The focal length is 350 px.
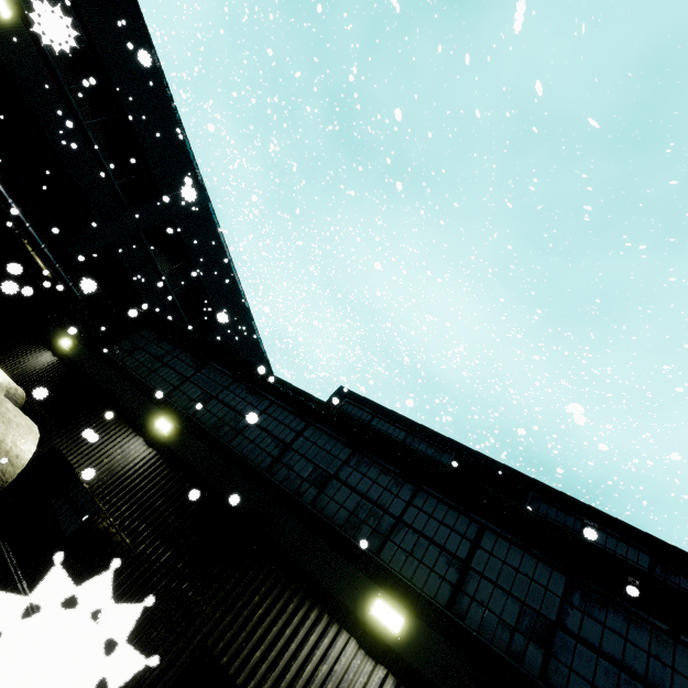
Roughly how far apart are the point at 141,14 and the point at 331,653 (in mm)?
21644

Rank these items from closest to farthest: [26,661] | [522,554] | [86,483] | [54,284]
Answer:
1. [26,661]
2. [522,554]
3. [86,483]
4. [54,284]

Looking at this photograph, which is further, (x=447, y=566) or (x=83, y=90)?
(x=83, y=90)

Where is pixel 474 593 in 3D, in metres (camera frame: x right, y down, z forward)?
(1.89, 3.63, 5.05)

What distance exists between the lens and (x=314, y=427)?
772 centimetres

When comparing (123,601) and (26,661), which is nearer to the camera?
(26,661)

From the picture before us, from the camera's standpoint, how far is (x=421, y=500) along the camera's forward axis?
6190 millimetres

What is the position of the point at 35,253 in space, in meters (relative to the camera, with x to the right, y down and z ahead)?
(-11.53, -3.33, 13.23)

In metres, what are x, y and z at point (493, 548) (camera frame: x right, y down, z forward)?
(2.34, 3.22, 5.47)

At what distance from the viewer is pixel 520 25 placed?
1.56 metres

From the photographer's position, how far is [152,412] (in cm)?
853

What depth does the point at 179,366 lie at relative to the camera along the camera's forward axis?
32.8 feet

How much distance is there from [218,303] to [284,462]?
16.9 meters

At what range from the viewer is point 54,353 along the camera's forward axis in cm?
1106

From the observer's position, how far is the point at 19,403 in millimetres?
9096

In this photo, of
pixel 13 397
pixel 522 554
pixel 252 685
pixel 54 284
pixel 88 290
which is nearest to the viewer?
pixel 88 290

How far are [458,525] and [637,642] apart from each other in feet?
7.96

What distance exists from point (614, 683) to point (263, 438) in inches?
253

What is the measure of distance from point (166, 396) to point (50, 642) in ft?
32.1

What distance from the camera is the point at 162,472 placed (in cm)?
717

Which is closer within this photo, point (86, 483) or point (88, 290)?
point (88, 290)

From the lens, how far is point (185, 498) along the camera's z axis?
6663 millimetres

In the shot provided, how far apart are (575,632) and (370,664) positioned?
8.95 ft
